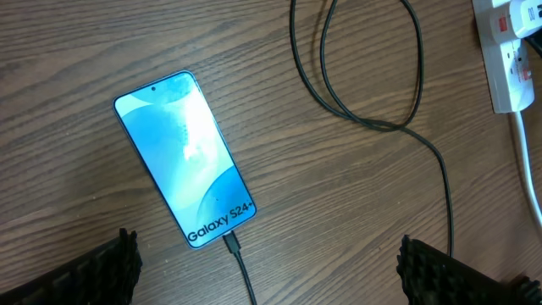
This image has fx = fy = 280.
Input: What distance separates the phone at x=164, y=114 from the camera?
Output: about 249 millimetres
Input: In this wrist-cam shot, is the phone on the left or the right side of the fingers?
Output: left
